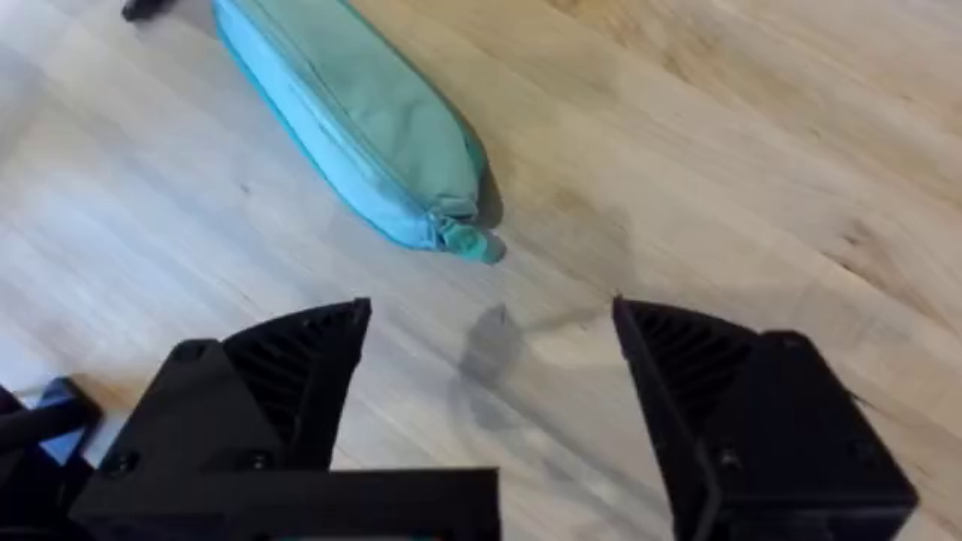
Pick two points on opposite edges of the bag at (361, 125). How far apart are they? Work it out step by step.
True span ≈ 8.2 cm
Edge pixels: (315, 167), (419, 73)
Apparent span = √((419 - 315)² + (167 - 73)²) = 140 px
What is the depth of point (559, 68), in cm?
34.5
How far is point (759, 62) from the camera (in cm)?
32.3
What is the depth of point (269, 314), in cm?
38.0
